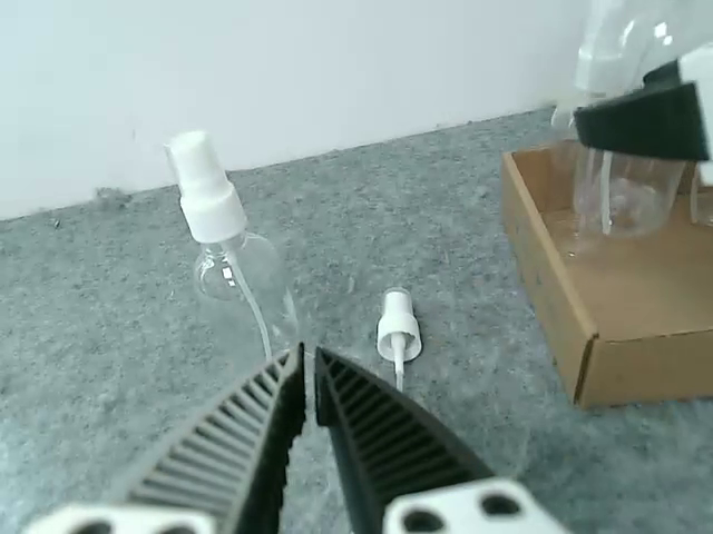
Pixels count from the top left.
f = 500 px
Q: what is distance of point <524, 29> to the camera
(in centimeters) Just the number.
A: 53.2
Q: 20cm: is point <705, 372> farther than that from the camera? Reply YES or NO.
A: YES
Q: Find the depth of point <309, 125>. (in centimeters) Just the number.
A: 59.6
Q: Quick one: how much further out is point <447, 243> than point <601, 445> (centimeters)? Just the number.
A: 16.7
Q: How far back from the lens is point <302, 166> (centimeters)? Just the number.
A: 57.3
